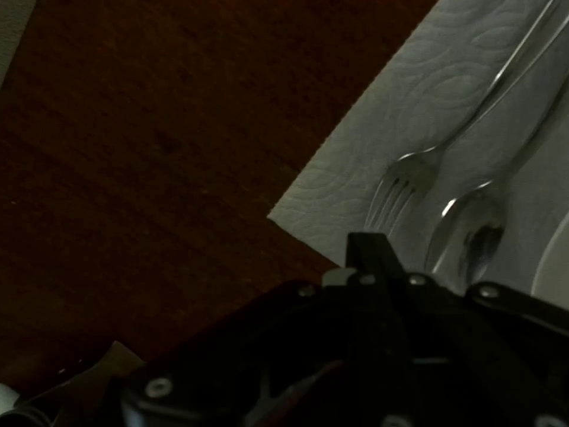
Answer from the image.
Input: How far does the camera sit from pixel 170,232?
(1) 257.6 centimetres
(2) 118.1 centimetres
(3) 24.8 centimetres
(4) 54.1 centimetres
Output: (3)
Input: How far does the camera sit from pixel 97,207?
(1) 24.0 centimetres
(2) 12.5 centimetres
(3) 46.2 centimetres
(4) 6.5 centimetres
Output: (1)
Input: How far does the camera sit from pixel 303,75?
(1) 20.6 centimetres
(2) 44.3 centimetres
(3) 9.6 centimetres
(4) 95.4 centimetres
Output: (1)
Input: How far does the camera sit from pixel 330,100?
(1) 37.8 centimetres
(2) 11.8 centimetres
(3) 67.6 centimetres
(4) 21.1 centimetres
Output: (4)
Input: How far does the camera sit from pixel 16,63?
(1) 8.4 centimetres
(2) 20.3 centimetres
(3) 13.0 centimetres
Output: (2)
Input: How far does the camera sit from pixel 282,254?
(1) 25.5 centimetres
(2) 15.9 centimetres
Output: (1)
